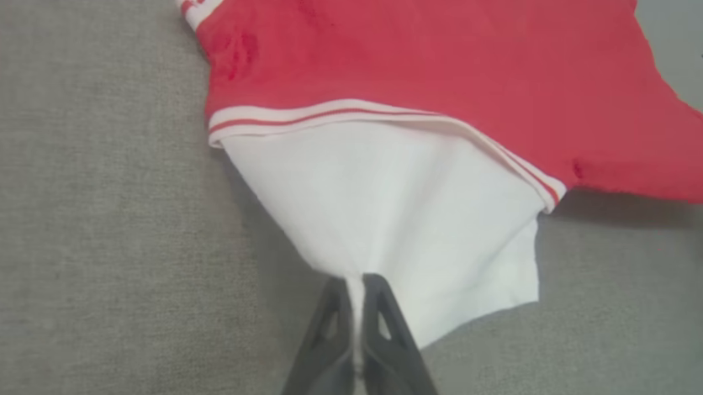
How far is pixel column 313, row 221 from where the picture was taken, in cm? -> Close to 12.8 centimetres.
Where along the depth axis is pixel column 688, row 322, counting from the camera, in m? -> Estimated at 0.247 metres.
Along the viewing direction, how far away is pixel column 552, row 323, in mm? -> Approximately 204 millimetres.
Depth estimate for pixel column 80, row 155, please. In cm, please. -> Roughly 14.8 centimetres.
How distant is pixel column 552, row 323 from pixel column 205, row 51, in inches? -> 8.4 inches
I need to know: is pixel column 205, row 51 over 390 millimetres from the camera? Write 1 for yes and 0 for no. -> 0
